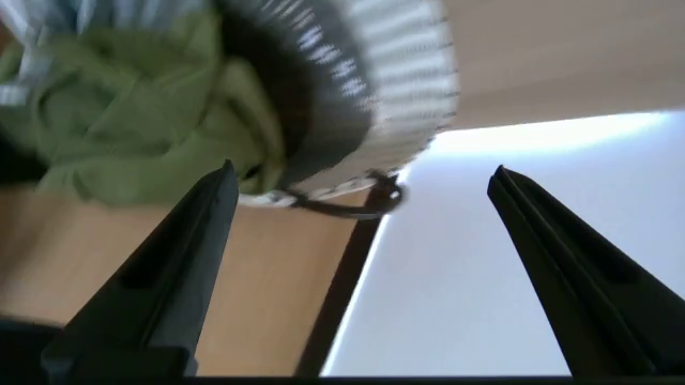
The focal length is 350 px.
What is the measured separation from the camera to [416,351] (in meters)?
0.75

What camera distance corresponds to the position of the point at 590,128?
74.2cm

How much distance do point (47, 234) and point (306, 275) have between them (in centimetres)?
52.4

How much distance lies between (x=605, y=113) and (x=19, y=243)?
42.66 inches

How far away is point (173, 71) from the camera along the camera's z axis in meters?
0.22

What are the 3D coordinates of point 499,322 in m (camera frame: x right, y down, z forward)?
(0.308, 0.247, 0.682)

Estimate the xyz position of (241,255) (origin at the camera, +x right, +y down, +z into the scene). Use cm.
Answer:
(-21.6, 12.9, 76.0)

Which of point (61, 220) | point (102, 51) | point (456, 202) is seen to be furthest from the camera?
point (456, 202)

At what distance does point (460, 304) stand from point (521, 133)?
1.424 ft

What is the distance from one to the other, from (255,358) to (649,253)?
0.80 metres

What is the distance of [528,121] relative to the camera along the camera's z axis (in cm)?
84.6

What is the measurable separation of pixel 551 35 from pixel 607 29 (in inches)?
3.40

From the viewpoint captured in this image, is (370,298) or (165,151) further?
(370,298)

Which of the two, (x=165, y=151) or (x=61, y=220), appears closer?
(x=165, y=151)

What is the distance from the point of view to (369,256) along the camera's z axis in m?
0.96

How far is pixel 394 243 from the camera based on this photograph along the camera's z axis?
0.93 m

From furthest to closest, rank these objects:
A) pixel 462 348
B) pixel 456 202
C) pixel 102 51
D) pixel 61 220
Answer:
pixel 456 202 → pixel 462 348 → pixel 61 220 → pixel 102 51

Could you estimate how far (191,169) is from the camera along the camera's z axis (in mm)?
254

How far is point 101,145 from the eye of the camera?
23.1cm

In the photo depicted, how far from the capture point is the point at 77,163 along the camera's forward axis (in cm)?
23.4

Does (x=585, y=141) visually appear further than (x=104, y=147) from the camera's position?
Yes

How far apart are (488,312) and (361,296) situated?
1.044 feet

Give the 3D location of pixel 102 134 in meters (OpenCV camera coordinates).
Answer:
(-0.155, -0.040, 0.226)
